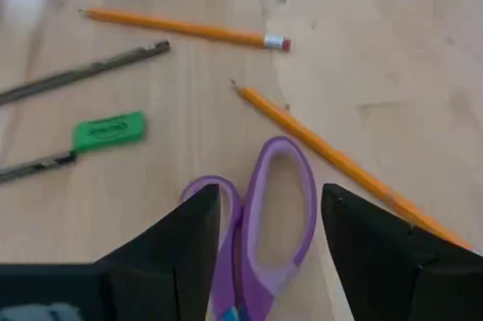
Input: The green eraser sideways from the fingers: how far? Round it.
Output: left by 4 in
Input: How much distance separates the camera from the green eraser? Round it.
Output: about 9 in
